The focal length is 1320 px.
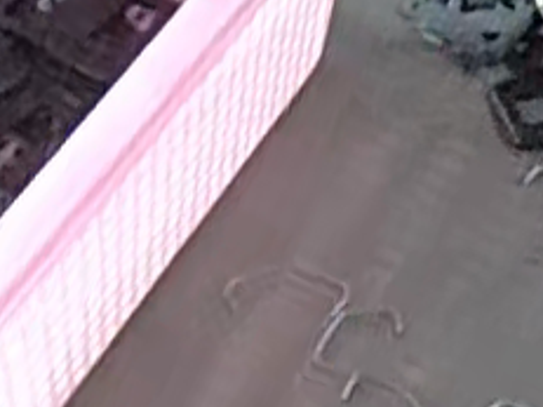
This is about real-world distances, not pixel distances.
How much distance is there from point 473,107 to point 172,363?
0.149 m

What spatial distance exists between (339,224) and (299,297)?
33 mm

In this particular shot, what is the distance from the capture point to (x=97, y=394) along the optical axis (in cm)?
41.7

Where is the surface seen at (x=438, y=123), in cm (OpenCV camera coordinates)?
(6.1, -2.9, 47.9)

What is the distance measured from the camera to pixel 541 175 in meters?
0.462

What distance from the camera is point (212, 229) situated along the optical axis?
1.487ft

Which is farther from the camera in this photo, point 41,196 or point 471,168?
point 471,168

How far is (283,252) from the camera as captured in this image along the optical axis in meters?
0.446

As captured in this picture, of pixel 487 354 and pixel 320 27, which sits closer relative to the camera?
pixel 487 354

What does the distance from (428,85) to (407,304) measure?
0.313 feet

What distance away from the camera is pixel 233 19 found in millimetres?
340

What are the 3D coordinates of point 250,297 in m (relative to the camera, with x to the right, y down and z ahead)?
(-0.007, 0.031, 0.436)

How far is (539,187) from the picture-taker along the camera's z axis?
459 millimetres

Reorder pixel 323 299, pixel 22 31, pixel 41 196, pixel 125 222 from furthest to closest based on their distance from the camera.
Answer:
pixel 22 31, pixel 323 299, pixel 125 222, pixel 41 196

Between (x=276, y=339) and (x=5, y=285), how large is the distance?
0.153 metres

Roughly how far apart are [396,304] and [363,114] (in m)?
0.083

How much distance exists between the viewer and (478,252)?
445mm

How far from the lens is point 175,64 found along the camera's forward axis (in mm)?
329

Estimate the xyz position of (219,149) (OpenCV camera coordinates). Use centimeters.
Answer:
(-1.7, -1.8, 43.7)

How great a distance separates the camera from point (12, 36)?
0.509m

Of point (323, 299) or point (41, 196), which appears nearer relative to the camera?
point (41, 196)

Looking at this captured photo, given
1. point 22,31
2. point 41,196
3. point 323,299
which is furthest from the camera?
point 22,31

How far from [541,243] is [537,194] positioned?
20mm
